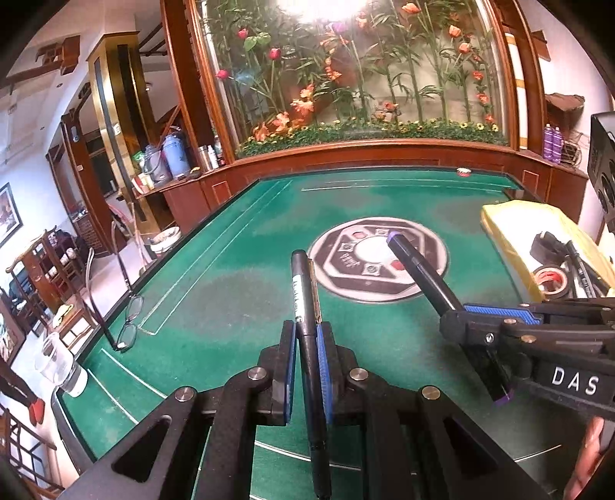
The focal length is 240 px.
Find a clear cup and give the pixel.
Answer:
(54, 360)

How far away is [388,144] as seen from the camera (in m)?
1.075

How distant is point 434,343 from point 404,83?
1364mm

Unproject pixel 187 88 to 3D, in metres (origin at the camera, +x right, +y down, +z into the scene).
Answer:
(-0.801, -1.214, 1.133)

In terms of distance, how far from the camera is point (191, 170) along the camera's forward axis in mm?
1499

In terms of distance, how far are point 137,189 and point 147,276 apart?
182.1 centimetres

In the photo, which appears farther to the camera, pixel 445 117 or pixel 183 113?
pixel 183 113

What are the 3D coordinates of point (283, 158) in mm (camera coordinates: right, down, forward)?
(-121, -632, 1295)

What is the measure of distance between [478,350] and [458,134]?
137.9cm

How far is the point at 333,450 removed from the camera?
131mm

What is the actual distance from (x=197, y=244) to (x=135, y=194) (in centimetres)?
178.2

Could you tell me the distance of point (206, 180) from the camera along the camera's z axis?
141.5 centimetres

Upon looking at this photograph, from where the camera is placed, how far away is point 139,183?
62.21 inches

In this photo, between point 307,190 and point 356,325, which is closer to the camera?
point 356,325

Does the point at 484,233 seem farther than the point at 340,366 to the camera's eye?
Yes

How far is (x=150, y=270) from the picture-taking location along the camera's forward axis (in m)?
0.390

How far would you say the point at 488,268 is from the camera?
23.4 cm

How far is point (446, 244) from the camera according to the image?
0.289 metres
